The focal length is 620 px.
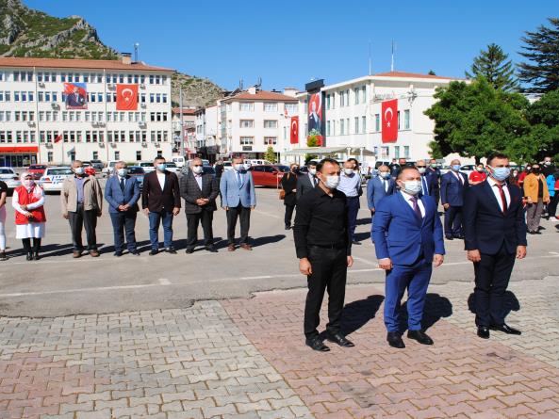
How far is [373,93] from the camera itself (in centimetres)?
6467

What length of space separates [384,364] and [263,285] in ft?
12.3

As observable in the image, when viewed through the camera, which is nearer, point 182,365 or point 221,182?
point 182,365

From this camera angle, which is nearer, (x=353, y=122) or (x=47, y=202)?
(x=47, y=202)

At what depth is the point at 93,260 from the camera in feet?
37.6

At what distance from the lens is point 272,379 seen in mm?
5337

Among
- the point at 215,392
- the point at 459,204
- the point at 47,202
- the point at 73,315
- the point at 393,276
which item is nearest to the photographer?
the point at 215,392

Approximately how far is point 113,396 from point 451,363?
9.91ft

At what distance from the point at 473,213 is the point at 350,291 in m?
2.79

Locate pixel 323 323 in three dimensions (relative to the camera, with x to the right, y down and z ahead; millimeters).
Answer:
(505, 1300, 7066)

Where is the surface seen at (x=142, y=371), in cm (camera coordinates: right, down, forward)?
(-122, 145, 554)

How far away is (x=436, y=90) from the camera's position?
47182mm

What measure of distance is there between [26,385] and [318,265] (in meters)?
2.76

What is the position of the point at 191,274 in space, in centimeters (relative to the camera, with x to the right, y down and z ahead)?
(-142, 106, 1009)

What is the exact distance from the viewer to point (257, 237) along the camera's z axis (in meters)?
14.8

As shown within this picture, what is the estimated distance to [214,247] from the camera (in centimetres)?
1289

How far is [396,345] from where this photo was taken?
619cm

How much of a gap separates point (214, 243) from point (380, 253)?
311 inches

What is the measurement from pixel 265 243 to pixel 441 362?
829 centimetres

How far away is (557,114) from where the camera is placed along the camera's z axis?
4412cm

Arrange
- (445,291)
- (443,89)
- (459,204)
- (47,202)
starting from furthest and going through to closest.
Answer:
(443,89) → (47,202) → (459,204) → (445,291)

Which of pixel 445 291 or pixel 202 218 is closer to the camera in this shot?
pixel 445 291

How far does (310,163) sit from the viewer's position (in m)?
13.5
